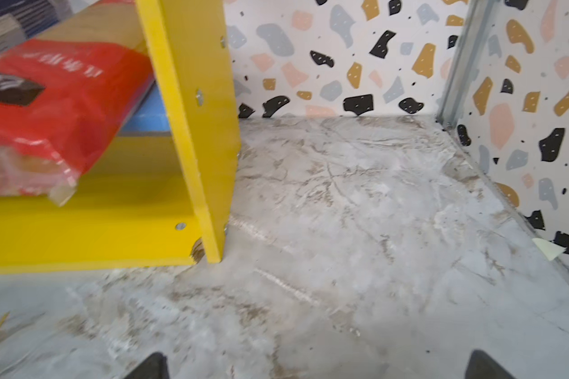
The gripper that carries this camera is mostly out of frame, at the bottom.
Give the along-axis distance from the fingertip plane to the red-ended spaghetti pack at (7, 130).

2.4 inches.

pointing at the red-ended spaghetti pack at (7, 130): required horizontal and vertical move

Left by 4.9 inches, up by 2.1 inches.

